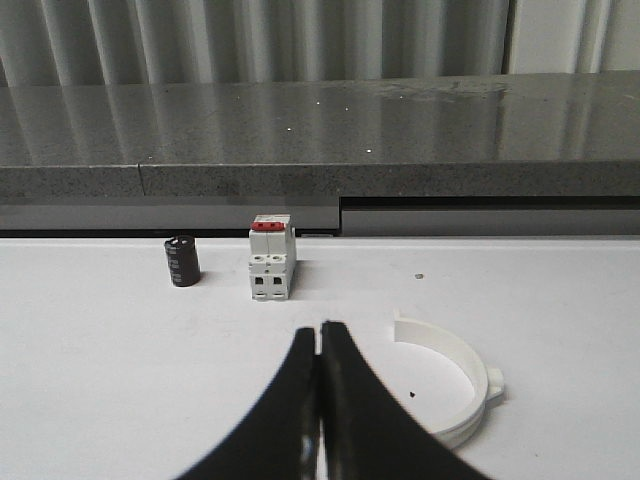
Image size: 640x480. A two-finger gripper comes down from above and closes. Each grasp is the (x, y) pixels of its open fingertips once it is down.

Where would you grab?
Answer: [[431, 370], [498, 358]]

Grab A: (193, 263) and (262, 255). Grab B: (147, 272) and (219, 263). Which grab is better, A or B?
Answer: B

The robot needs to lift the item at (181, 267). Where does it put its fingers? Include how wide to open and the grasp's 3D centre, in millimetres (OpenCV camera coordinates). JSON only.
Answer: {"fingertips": [[160, 282], [206, 252]], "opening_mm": 67, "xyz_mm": [-136, 40, 508]}

